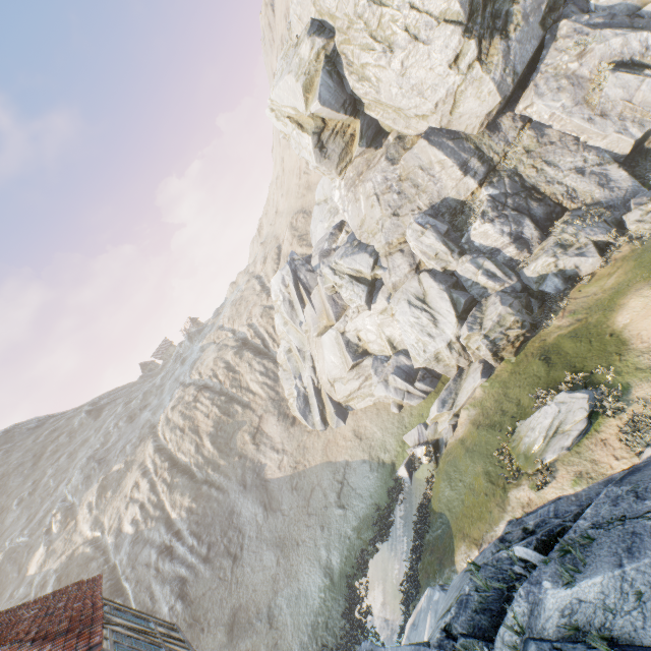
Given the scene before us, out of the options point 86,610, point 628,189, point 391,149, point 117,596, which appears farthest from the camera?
point 117,596

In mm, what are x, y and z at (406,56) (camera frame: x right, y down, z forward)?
(4678, -15563, 18828)

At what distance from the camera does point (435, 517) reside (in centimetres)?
1619

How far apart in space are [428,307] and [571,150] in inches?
442

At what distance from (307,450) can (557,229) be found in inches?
947

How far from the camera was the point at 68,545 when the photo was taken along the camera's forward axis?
1578 inches

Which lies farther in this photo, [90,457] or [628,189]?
[90,457]

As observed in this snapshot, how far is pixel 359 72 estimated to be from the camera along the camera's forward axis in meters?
21.4

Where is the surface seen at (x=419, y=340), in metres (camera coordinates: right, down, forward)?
(6.20, 0.97, 21.45)

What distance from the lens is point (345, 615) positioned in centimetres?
1758

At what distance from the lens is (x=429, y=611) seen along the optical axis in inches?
337

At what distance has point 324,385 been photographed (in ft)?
96.8

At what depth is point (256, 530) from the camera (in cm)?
2677

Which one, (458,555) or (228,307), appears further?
(228,307)

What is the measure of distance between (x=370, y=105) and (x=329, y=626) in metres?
32.7

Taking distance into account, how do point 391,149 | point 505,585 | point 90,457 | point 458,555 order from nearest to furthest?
1. point 505,585
2. point 458,555
3. point 391,149
4. point 90,457

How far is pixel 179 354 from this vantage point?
246 feet

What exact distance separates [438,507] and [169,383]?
190 feet

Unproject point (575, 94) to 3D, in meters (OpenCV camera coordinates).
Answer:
(12.91, -11.96, 16.83)

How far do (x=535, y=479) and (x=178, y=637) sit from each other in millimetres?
12855

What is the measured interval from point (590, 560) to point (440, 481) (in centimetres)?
1492

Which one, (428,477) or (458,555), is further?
(428,477)

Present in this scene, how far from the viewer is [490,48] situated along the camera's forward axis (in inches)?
678
